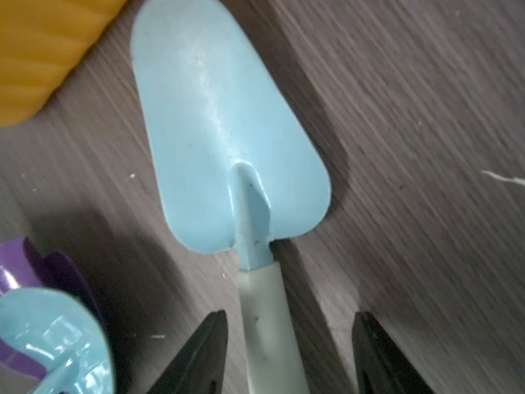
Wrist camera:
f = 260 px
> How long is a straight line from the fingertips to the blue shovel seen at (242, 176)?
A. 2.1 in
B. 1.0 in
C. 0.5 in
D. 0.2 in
A
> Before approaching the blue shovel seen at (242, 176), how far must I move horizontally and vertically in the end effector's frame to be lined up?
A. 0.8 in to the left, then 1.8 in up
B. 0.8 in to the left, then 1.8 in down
A
